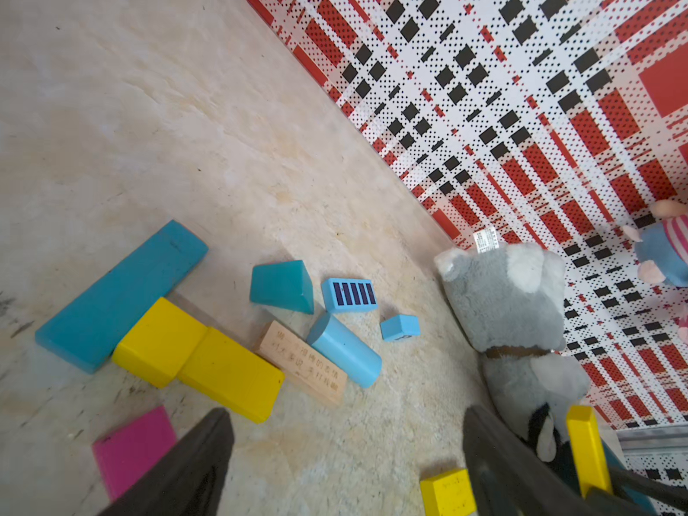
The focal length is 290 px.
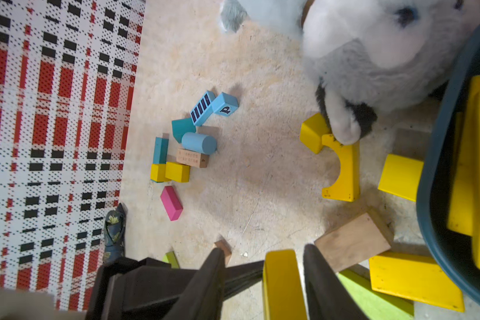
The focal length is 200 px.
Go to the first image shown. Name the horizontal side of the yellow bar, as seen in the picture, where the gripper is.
left
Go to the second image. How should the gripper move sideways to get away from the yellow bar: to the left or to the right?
left
